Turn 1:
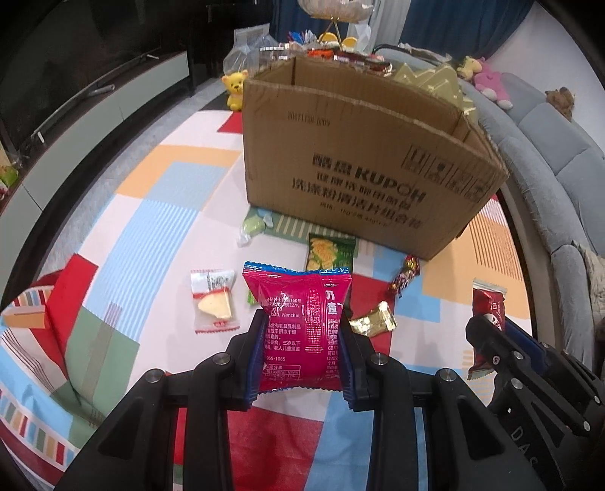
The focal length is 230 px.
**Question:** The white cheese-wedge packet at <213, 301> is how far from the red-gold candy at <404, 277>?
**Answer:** Roughly 19 cm.

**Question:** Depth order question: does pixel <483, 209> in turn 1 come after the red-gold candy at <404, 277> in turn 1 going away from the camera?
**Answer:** Yes.

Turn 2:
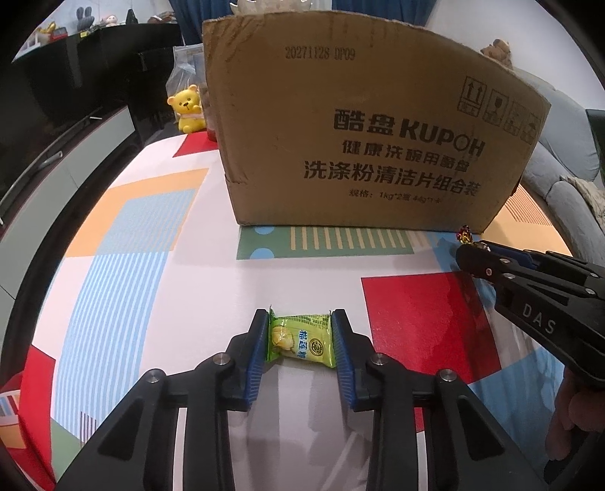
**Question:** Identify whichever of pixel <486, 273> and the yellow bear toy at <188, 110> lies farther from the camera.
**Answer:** The yellow bear toy at <188, 110>.

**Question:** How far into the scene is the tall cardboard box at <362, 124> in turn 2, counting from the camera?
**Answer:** Roughly 11 cm.

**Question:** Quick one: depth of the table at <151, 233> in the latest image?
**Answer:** Roughly 18 cm.

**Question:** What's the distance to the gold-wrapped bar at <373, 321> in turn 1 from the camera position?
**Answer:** Roughly 21 cm.

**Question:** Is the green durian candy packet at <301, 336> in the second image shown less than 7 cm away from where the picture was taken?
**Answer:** No.

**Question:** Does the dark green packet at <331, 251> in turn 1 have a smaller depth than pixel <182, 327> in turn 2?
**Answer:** No.

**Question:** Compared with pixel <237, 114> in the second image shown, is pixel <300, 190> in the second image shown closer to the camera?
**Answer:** No.

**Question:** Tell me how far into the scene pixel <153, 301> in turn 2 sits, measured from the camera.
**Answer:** Roughly 14 cm.

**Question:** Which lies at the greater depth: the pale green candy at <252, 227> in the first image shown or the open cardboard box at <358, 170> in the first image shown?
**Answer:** The pale green candy.

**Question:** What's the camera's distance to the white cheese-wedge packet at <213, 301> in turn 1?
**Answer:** Roughly 20 cm.

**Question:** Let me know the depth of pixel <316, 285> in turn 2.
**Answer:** Roughly 15 cm.

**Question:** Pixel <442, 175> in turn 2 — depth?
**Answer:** Roughly 13 cm.

